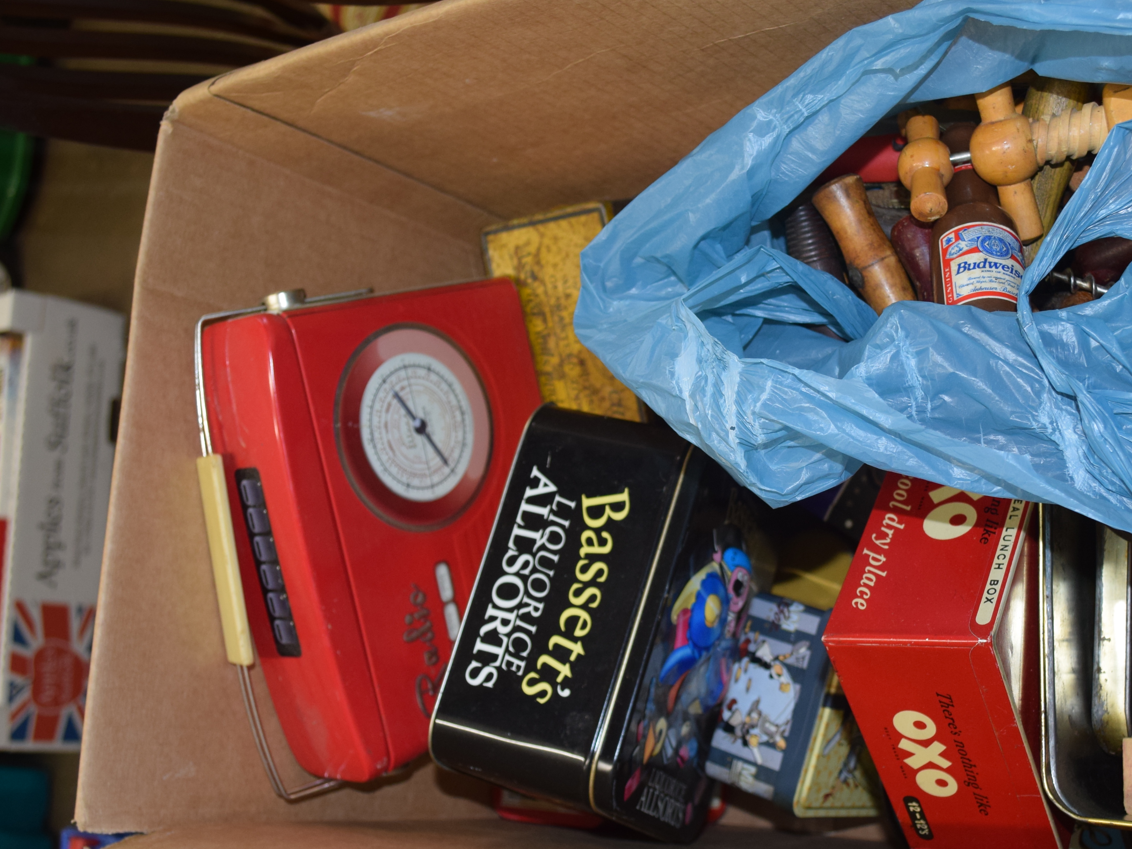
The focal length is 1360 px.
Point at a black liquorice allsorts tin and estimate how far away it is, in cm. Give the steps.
Location: (603, 622)
Edge pixels: (568, 803), (641, 424)
Size in pixels = √((641 − 568)² + (803 − 424)²) = 386 px
Real size ≈ 19.9 cm
Depth = focal length × real size / size in pixels = 1360 × 19.9 / 386 = 70.1 cm
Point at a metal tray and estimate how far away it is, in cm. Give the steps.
Location: (1078, 676)
Edge pixels: (1064, 509), (1119, 825)
Size in pixels = √((1119 − 1064)² + (825 − 509)²) = 321 px
Real size ≈ 14.7 cm
Depth = focal length × real size / size in pixels = 1360 × 14.7 / 321 = 62.3 cm
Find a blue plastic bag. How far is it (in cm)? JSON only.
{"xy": [940, 365], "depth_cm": 58.1}
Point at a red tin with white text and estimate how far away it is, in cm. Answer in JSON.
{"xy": [947, 669], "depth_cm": 59.3}
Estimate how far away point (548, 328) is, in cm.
83.5
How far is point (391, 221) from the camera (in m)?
0.82
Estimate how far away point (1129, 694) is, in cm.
61.8
